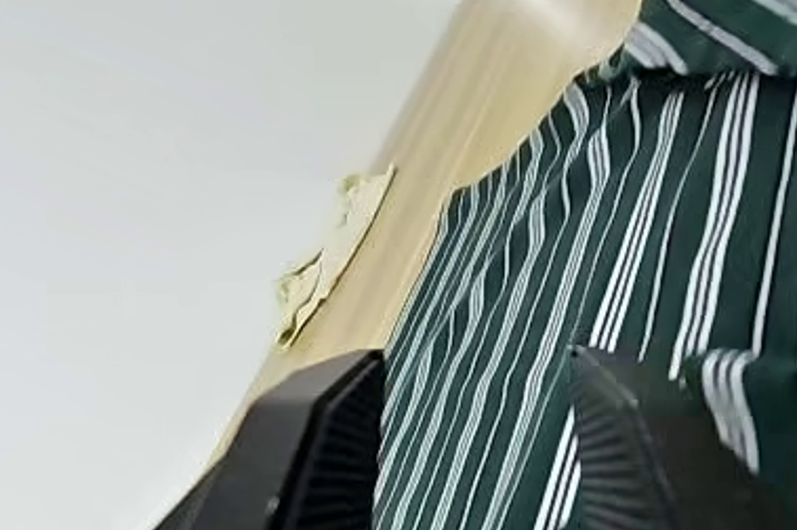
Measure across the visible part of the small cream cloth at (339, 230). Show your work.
Real size ~ 20.2 cm
Endpoints: (280, 324), (375, 175)
Size in the image = sqrt((375 - 280)**2 + (324 - 175)**2) = 177 px
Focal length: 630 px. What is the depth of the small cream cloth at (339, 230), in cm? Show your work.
Distance from the camera = focal length * real size / size in the image = 630 * 20.2 / 177 = 71.9 cm
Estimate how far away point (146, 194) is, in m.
0.670
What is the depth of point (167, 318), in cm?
66.2
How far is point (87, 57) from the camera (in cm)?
66.0
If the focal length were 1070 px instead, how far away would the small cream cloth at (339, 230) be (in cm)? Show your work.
Distance from the camera = focal length * real size / size in the image = 1070 * 20.2 / 177 = 122.1 cm
